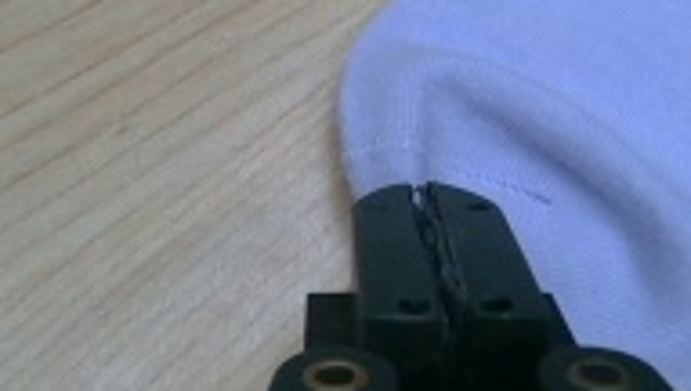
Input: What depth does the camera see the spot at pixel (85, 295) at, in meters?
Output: 0.112 meters
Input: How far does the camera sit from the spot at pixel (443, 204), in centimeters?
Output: 9.4 centimeters
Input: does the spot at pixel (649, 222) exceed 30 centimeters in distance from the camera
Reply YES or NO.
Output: NO
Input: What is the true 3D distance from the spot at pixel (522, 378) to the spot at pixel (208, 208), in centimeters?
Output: 6.0 centimeters
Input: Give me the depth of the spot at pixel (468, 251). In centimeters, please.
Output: 8.6 centimeters
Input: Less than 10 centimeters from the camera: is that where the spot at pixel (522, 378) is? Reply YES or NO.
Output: YES
